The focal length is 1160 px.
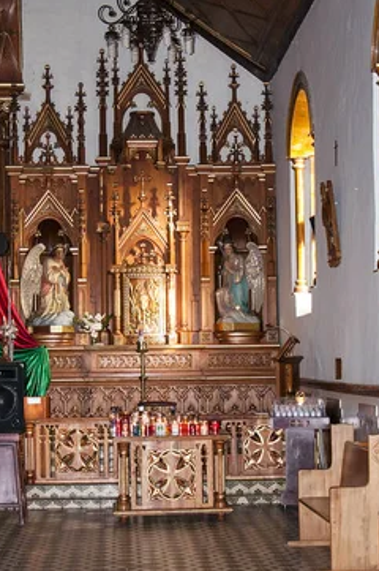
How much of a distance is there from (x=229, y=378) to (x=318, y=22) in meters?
4.36

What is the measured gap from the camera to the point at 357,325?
986 centimetres

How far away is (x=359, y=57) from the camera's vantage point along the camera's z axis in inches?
375

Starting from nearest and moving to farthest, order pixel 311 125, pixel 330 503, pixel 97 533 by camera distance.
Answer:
1. pixel 330 503
2. pixel 97 533
3. pixel 311 125

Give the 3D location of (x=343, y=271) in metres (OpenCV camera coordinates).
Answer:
(1.38, -0.13, 10.44)

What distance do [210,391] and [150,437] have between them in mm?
4204

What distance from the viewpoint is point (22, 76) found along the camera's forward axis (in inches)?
577

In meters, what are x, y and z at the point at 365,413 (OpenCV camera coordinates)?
(1.42, 1.03, 9.37)

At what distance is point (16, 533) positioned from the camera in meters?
9.13

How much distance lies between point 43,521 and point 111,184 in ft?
18.0

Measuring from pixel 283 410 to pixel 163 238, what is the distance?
4.63 metres

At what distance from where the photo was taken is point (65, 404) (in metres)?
13.5

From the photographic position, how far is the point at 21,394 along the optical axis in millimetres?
9880

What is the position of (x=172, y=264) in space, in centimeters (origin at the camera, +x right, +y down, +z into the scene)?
(-20, -25, 1416)

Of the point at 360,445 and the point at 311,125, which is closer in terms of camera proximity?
the point at 360,445

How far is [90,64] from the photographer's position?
14773mm

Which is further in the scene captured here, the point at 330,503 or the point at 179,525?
the point at 179,525

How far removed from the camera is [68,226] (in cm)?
1432

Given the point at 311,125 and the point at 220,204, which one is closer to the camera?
the point at 311,125

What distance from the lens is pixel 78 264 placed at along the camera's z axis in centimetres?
1426

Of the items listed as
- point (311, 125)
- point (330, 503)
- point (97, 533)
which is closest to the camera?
point (330, 503)

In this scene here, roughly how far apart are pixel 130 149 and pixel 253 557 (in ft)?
24.4

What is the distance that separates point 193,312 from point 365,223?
17.1 feet
